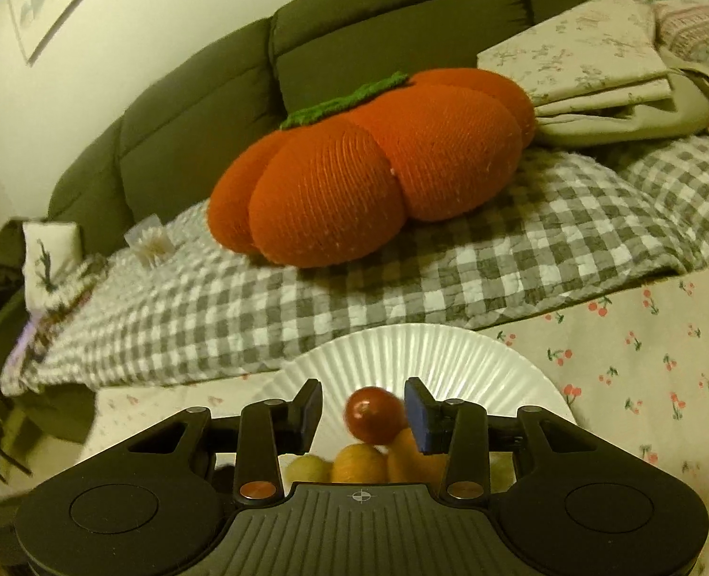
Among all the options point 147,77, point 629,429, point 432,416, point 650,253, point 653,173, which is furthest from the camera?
point 147,77

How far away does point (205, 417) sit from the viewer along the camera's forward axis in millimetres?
86

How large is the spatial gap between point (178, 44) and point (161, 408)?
106.8 centimetres

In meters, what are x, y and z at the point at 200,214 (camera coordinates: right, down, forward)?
(-0.340, -0.165, 0.720)

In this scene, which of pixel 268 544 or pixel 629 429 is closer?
pixel 268 544

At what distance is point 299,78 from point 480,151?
639 mm

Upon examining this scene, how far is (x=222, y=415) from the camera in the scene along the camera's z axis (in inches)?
11.81

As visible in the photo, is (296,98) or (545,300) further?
(296,98)

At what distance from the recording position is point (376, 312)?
0.279 meters

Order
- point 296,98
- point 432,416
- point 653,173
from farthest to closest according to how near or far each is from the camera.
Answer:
point 296,98
point 653,173
point 432,416

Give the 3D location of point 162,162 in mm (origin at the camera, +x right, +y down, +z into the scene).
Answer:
(-530, -349, 833)

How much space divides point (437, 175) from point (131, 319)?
16.07 inches

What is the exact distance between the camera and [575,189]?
27.3 centimetres

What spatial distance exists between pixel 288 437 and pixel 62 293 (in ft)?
3.503

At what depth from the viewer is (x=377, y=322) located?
0.900ft

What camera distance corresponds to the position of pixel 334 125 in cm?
28.3

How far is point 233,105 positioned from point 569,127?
719mm

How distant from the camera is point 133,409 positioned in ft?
1.191

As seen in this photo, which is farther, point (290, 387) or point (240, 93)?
point (240, 93)

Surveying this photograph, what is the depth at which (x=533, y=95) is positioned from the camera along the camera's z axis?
36.0 cm

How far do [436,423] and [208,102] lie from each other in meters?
0.917

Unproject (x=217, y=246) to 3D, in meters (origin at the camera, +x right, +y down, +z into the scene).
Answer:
(-0.181, -0.056, 0.444)

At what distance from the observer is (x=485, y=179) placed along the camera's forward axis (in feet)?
0.803
